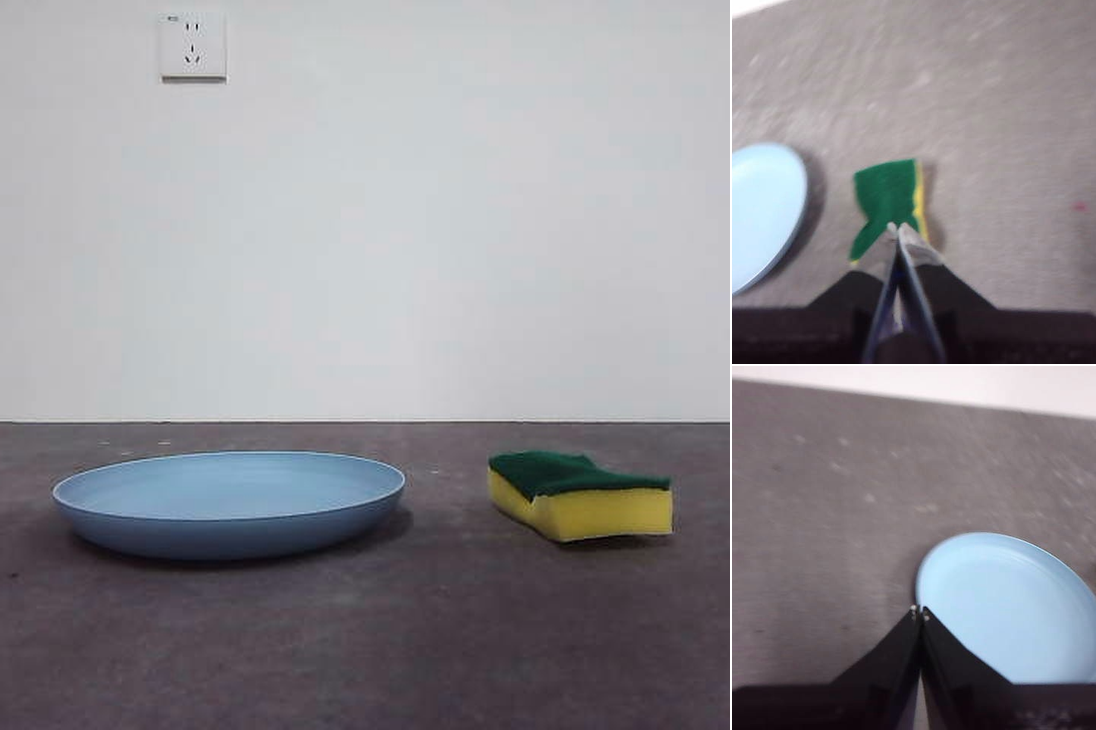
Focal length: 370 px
[request] how far in front of the tool tip is the sponge near (887,203), along the approach
Use centimetres.
[reply] 19.0cm
[request] How far in front of the end effector tip, along its axis, is the plate near (734,218)? Use centimetres.
[reply] 28.0cm
[request] how much do we shift the wrist sideways to center the fingers on the sponge near (887,203)
Use centimetres.
[reply] left: 1.0cm
[request] Which side would I find the plate near (734,218) on relative to my fingers, left or right?
[reply] left
